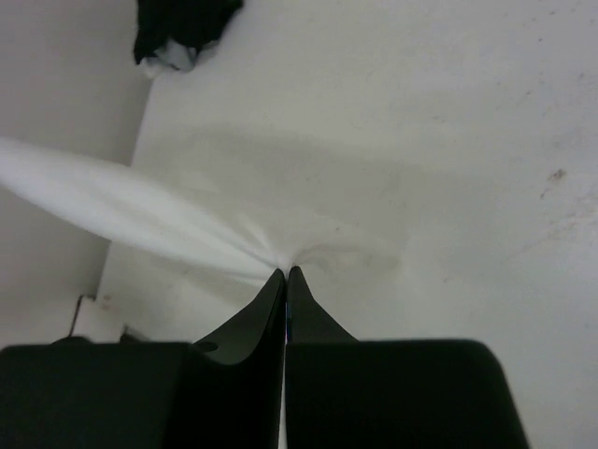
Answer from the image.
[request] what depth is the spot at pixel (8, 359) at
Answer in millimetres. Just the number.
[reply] 34
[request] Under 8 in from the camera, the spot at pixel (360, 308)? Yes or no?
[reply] No
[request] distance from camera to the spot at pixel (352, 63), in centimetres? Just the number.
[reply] 40.9
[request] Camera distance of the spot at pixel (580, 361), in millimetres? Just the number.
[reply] 240
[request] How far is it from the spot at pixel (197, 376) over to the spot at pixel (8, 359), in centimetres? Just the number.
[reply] 1.7
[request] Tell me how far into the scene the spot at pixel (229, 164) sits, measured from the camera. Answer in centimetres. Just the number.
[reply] 51.3
